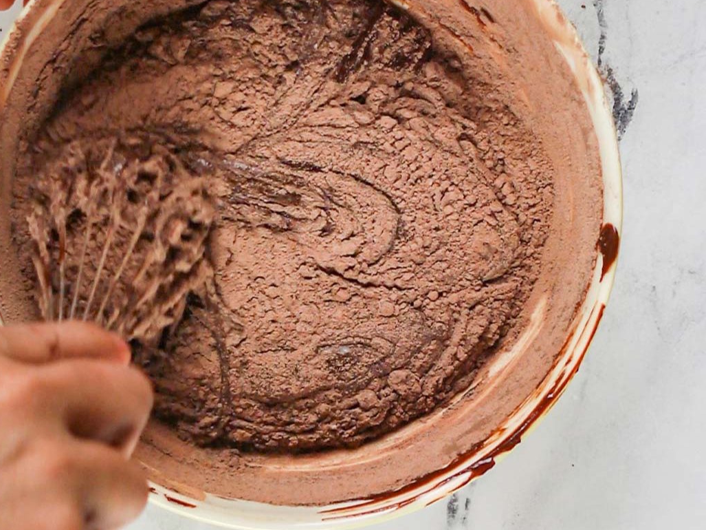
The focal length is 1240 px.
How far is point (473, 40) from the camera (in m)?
0.448
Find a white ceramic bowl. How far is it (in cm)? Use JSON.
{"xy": [563, 45], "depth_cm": 42.2}
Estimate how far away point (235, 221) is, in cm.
44.4
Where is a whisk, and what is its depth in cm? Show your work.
Position in the image: (119, 232)
Endpoints: (102, 138), (141, 338)
Span in pixels = sqrt((141 - 102)^2 + (338 - 138)^2) = 204 px
Physical span: about 7.2 cm
Distance = focal length * physical span / span in pixels = 1240 * 7.2 / 204 = 43.8 cm
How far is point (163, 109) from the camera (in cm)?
44.4
